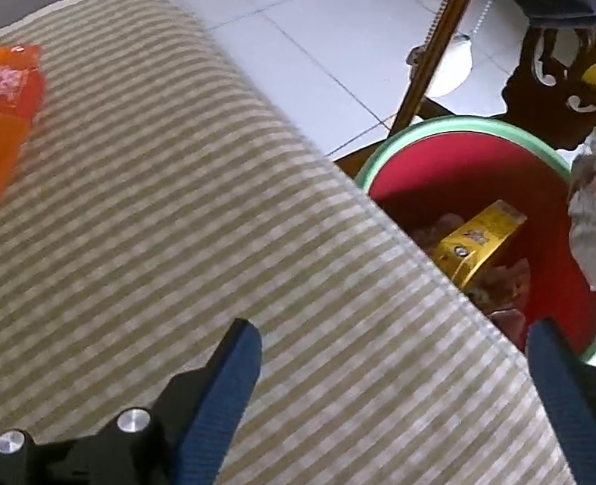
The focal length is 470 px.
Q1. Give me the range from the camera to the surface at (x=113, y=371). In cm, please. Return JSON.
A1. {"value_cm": 19.2}

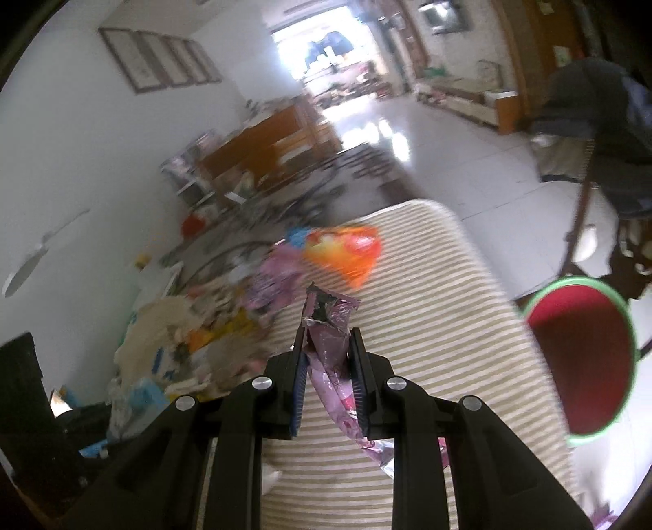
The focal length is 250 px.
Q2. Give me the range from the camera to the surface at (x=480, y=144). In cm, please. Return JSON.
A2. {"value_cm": 168.6}

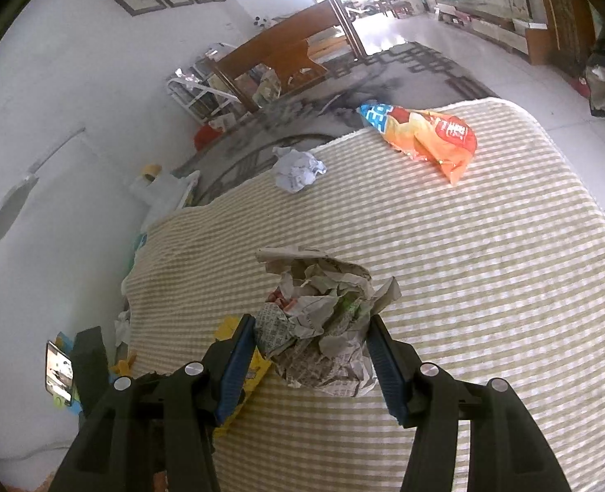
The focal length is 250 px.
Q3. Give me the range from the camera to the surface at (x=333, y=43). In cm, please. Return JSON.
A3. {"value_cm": 141.4}

